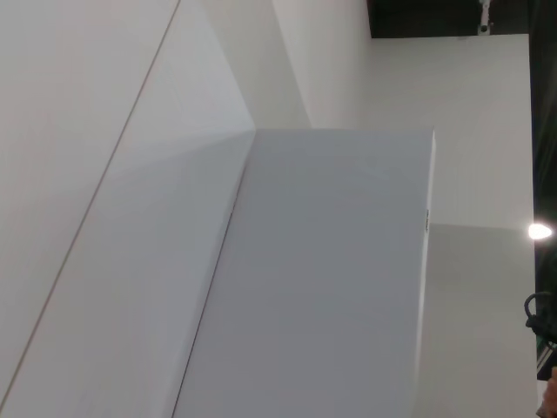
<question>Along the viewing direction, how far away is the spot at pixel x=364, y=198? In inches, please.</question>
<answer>Approximately 39.5 inches.</answer>
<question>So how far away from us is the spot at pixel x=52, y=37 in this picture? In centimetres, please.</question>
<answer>Approximately 55.8 centimetres.</answer>
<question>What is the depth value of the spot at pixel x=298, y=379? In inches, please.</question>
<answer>Approximately 33.5 inches.</answer>
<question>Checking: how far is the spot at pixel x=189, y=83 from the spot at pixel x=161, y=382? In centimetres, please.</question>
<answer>Approximately 46.6 centimetres.</answer>
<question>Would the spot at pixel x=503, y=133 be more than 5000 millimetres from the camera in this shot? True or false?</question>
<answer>False.</answer>
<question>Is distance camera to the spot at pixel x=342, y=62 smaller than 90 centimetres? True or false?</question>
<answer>False.</answer>
